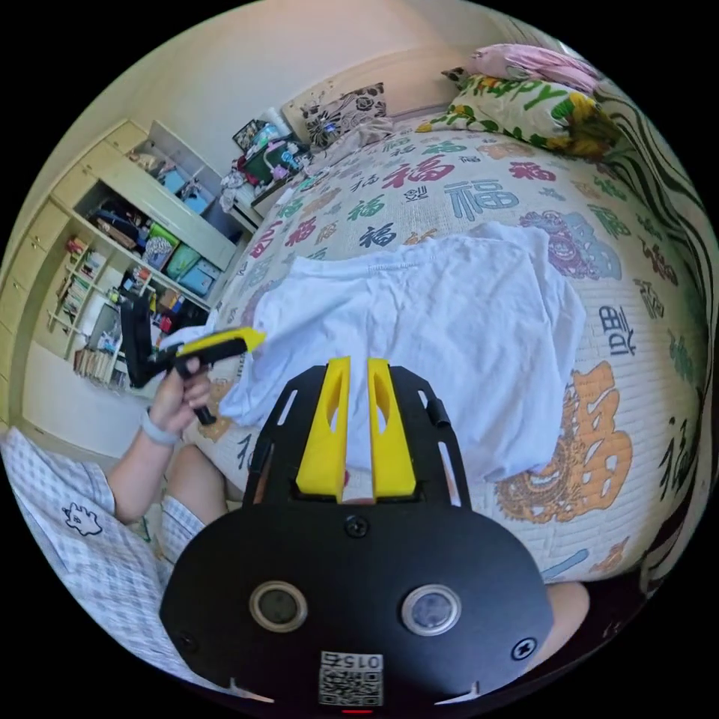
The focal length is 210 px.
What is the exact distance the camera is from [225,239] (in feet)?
7.22

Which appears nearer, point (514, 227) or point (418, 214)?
point (514, 227)

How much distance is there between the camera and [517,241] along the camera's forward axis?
251 mm

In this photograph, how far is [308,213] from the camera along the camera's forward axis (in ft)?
2.28

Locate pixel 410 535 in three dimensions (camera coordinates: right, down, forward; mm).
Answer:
(12, 43, 42)

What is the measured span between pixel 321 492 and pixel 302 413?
0.03 meters

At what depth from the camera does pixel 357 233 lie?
1.495 ft

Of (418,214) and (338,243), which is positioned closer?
(418,214)

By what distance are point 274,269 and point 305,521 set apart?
725mm

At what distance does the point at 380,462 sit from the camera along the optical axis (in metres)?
0.07

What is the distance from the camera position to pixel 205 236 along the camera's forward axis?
1.93 m

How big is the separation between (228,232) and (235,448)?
3292 mm

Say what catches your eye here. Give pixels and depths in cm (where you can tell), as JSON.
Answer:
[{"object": "knee", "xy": [192, 480], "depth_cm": 41.0}, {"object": "shirt", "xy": [434, 321]}]

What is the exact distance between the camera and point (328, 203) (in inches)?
25.56

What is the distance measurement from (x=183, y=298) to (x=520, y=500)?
2971 mm

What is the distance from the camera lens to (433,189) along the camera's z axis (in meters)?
0.40

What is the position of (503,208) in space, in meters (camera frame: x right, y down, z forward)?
(0.282, -0.307, 0.290)
